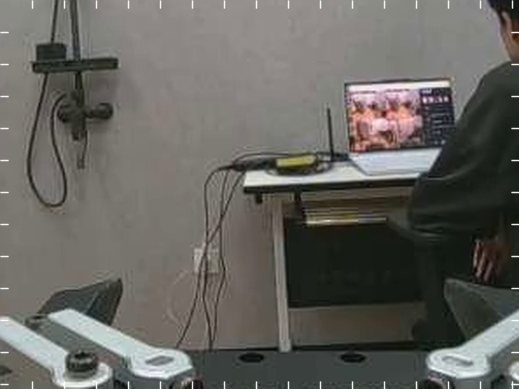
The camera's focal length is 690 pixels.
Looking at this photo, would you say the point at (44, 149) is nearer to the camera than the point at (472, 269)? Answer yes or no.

No

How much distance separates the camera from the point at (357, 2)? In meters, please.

2.23 m

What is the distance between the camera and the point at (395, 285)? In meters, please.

2.20 m

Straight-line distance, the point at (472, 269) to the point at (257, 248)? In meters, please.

0.94 m

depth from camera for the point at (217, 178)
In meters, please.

2.34 m

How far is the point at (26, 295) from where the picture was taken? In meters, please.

2.43 m

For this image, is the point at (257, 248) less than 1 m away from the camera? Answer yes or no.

No

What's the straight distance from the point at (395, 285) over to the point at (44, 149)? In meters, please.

1.26 m

